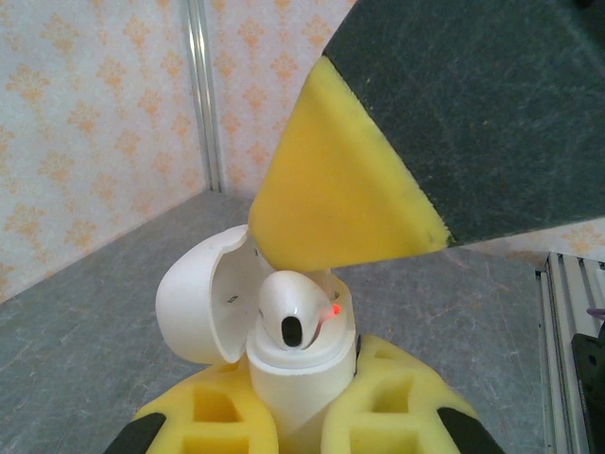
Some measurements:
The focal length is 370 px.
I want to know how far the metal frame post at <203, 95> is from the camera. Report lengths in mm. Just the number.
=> 822
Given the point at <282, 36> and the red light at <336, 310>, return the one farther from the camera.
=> point at <282, 36>
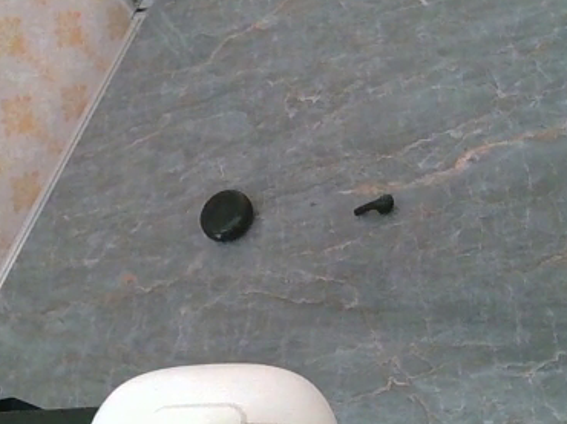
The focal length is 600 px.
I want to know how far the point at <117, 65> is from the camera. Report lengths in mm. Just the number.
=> 755
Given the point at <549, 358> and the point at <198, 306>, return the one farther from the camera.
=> point at <198, 306>
